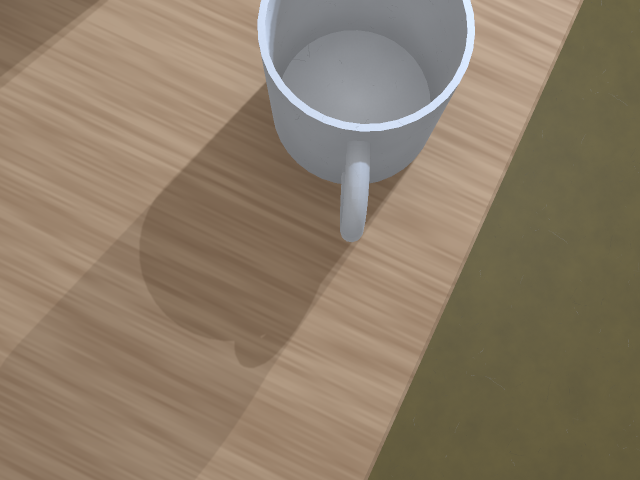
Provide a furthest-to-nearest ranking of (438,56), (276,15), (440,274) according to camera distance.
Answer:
(440,274) → (438,56) → (276,15)

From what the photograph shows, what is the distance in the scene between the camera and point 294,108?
275 millimetres

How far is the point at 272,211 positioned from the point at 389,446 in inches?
37.92

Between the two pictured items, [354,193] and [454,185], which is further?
[454,185]

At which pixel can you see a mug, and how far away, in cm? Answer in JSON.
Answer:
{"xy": [361, 85], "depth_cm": 36.6}

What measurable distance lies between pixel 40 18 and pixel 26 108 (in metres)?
0.05

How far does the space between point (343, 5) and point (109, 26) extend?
12.8cm

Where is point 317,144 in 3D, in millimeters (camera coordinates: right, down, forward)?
(-1, -41, 304)

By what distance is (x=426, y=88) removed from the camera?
0.37m

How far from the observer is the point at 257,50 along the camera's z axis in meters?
0.37

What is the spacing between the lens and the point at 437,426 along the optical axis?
123.9 centimetres

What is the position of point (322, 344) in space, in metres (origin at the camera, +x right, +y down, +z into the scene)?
(0.001, 0.052, 0.350)

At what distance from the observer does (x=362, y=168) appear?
11.00 inches

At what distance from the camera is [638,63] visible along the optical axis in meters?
1.34

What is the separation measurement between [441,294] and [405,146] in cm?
8.7

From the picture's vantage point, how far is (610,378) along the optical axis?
4.110 ft

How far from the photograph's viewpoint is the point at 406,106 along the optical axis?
364mm
